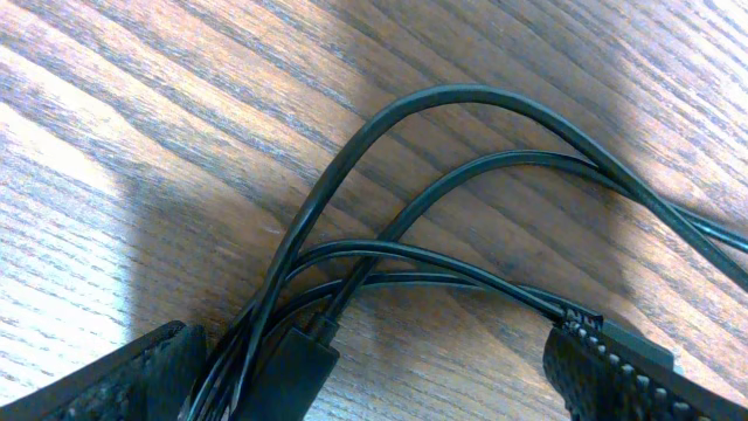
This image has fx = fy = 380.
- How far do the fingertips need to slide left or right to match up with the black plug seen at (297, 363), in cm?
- Probably 1.9 cm to the left.
